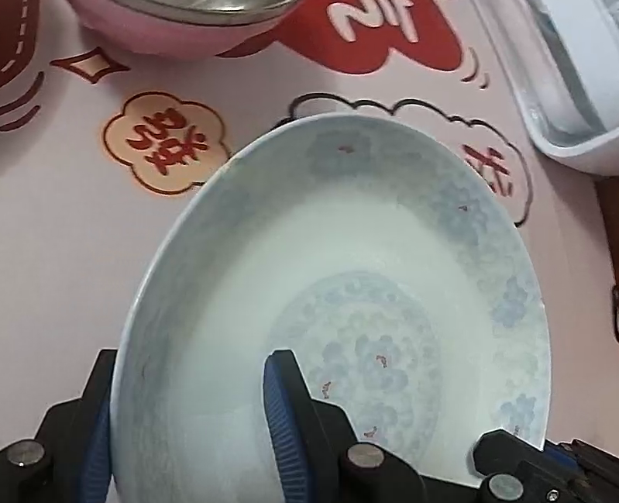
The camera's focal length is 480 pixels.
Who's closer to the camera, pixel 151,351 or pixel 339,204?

It looks like pixel 151,351 is nearer.

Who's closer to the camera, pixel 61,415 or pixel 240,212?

It looks like pixel 61,415 is nearer.

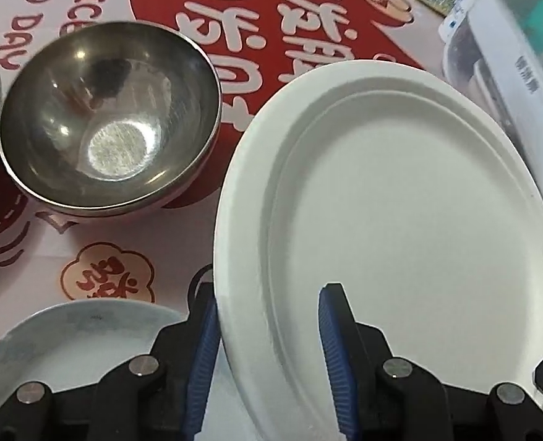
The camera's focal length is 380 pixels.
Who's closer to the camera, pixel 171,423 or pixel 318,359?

It looks like pixel 171,423 is nearer.

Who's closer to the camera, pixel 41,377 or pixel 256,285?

It looks like pixel 256,285 is nearer.

